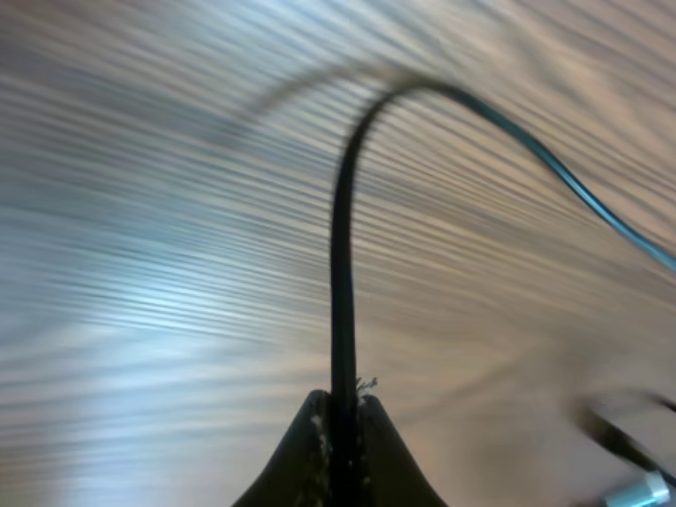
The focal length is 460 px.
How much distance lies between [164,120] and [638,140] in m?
0.201

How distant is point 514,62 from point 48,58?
5.98 inches

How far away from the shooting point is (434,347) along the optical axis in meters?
0.239

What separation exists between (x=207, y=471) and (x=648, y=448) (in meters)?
0.386

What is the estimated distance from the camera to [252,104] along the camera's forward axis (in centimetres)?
15.0

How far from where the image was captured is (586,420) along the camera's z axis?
0.334 m

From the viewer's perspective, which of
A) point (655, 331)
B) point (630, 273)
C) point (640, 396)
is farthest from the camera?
point (640, 396)

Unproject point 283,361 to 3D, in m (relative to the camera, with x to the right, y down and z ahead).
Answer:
(-0.025, 0.050, 0.214)

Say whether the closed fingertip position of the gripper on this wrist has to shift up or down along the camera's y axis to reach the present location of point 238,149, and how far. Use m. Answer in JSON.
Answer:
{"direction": "up", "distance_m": 0.069}

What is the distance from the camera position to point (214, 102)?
14.6cm

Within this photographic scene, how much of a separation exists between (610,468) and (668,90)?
346 mm

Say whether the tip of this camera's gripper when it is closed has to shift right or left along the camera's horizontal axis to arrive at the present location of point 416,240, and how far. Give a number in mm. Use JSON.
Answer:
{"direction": "right", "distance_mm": 32}

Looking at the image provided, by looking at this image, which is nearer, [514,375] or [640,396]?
[514,375]

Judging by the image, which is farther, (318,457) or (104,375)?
(104,375)

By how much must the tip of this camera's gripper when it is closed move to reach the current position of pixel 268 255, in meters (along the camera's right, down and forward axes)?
(-0.029, -0.033, 0.086)

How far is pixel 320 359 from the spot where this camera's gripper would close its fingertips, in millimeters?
126

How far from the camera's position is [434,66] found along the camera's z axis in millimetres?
160

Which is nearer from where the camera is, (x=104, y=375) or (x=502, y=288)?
(x=104, y=375)

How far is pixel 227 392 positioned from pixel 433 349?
106mm

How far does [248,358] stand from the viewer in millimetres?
207

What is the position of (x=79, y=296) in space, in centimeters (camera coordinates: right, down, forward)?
(-9.4, 1.6, 16.8)

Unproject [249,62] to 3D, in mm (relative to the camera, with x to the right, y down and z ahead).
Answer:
(-27, -59, 143)

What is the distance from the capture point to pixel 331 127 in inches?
6.34

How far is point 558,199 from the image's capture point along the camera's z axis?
0.209m

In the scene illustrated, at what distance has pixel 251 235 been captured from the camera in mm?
175

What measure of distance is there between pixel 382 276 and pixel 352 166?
0.055m

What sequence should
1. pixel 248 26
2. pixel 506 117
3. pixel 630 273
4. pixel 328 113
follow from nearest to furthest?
pixel 248 26 → pixel 328 113 → pixel 506 117 → pixel 630 273
